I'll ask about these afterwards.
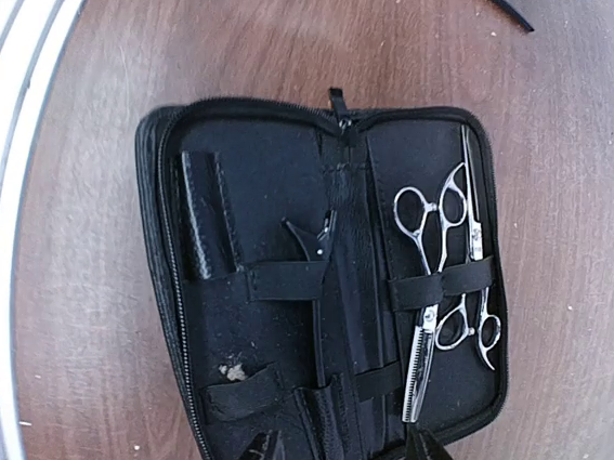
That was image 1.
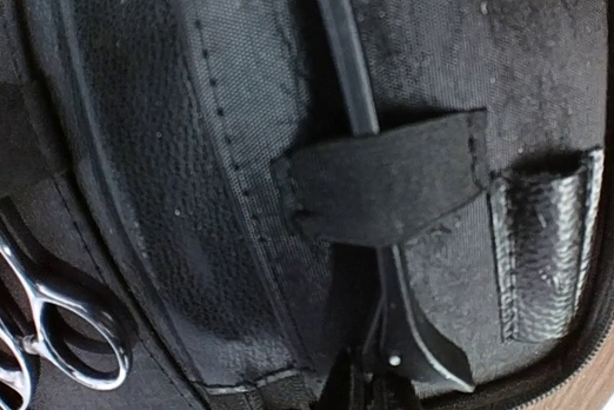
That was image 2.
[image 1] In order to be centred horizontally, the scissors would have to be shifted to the left.
